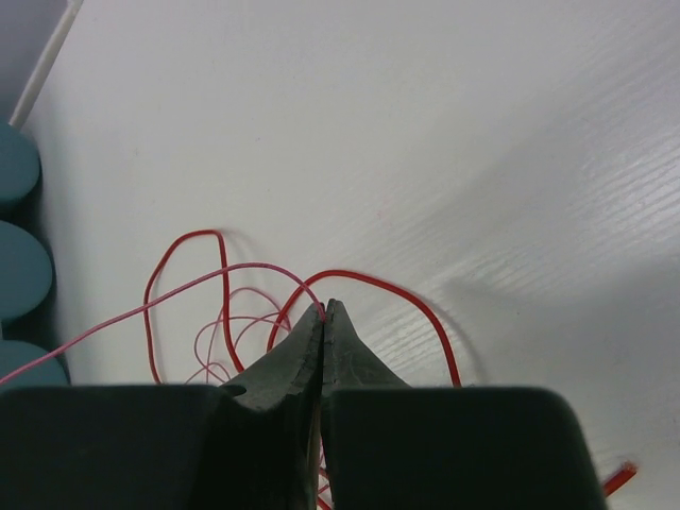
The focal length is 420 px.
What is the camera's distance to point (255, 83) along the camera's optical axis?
0.260m

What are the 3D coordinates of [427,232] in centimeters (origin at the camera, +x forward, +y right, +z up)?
(19.0, 3.9, 1.2)

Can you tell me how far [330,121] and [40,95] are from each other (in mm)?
420

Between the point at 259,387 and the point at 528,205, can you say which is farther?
the point at 528,205

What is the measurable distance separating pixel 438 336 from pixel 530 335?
0.039m

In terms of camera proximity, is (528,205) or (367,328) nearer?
(528,205)

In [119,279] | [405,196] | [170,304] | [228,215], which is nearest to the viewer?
[405,196]

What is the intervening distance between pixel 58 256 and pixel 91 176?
0.101m

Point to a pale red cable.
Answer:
(213,274)

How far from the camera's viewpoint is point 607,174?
149 millimetres

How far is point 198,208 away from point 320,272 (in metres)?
0.117

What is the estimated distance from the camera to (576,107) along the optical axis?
15.6cm

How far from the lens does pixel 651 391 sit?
14.0cm

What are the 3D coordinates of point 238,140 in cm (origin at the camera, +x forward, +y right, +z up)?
(26.7, -6.6, 7.5)

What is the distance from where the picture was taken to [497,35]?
0.173 metres

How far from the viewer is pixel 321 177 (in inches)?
8.94

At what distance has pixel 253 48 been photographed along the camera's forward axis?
262 mm

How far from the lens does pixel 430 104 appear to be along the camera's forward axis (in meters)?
0.190
